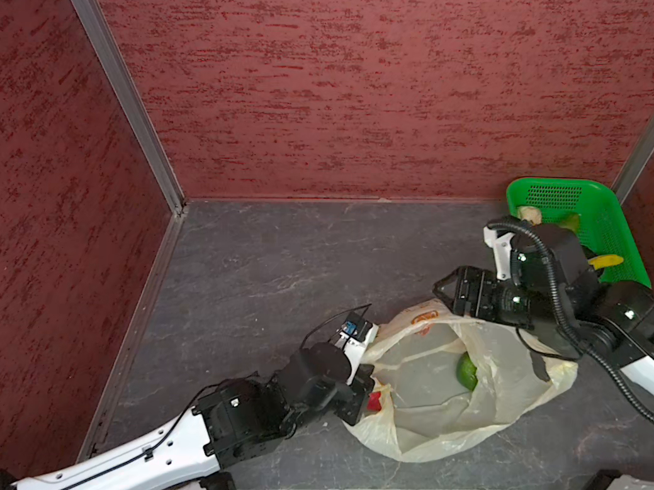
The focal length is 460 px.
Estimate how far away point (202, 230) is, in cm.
117.7
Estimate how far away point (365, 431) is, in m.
0.662
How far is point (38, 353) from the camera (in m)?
0.760
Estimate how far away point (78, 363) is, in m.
0.868
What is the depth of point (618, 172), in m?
1.206
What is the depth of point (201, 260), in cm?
111.3
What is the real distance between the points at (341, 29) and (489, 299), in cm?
62.7
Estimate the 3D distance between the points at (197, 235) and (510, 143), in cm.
82.3
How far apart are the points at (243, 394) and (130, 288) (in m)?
0.674
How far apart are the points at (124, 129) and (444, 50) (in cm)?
73.0
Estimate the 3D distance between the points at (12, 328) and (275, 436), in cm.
50.2
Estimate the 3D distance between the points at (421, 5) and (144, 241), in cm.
82.6
